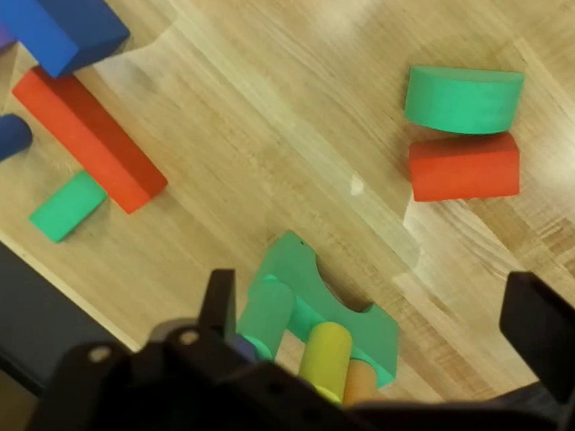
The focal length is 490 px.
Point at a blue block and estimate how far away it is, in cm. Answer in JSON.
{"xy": [67, 27], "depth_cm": 35.5}
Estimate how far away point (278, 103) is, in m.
0.417
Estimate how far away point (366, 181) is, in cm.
43.4
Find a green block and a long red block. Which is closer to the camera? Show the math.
Green block: at (461, 100), depth ≈ 34.0 cm
Long red block: at (57, 100), depth ≈ 42.5 cm
Compare the depths: 34.0 < 42.5
Closer to the camera: green block
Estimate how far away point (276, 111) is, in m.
0.421
